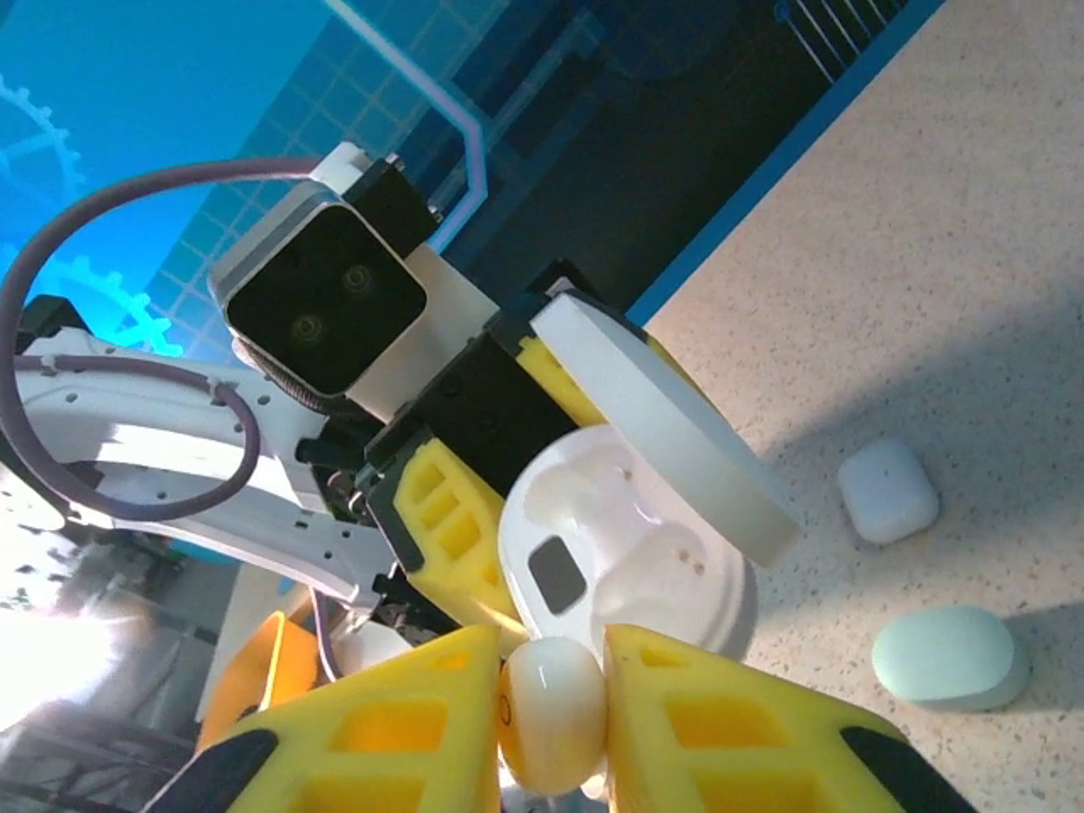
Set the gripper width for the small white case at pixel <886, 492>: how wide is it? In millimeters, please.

45

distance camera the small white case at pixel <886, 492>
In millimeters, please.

357

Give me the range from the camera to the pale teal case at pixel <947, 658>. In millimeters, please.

284

